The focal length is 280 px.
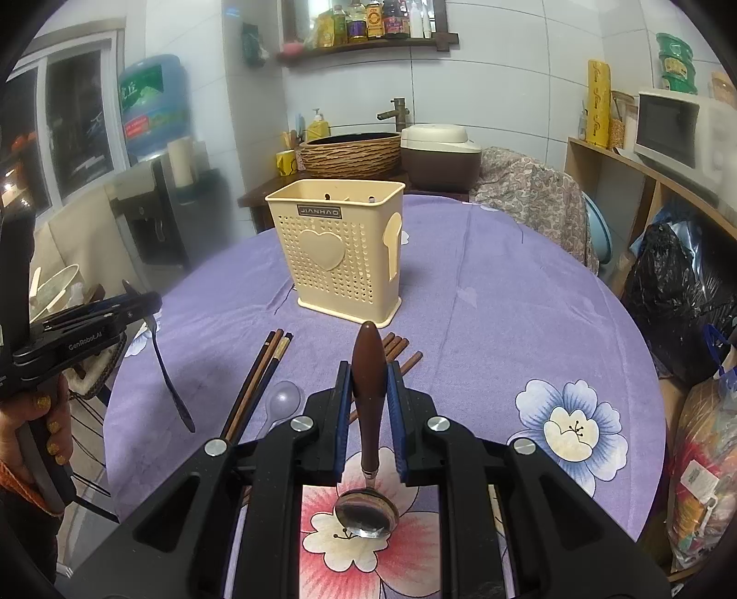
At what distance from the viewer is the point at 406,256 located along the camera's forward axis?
45.1 centimetres

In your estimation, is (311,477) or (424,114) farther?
(424,114)

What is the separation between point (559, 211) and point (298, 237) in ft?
2.472

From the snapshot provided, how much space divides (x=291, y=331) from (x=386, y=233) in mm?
168

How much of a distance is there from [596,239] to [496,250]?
68.0cm

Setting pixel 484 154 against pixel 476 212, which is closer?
pixel 476 212

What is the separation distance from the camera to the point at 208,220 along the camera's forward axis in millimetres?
973

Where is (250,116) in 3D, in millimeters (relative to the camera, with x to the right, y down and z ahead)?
(-460, -709, 869)

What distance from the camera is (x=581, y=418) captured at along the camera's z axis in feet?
0.660

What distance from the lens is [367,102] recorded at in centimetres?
100.5

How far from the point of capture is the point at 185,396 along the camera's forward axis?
26.0 centimetres

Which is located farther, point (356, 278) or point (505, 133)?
point (505, 133)

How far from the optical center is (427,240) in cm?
48.4

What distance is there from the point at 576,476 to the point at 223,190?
1256 mm

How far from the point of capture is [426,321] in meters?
0.332

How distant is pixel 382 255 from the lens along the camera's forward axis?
274 millimetres

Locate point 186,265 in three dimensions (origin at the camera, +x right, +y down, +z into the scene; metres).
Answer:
(-0.687, -0.122, 0.904)
